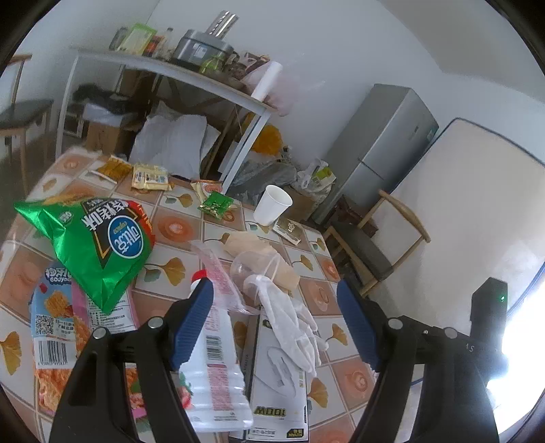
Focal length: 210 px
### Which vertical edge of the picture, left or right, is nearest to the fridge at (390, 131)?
right

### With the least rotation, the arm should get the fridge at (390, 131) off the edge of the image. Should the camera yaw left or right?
left

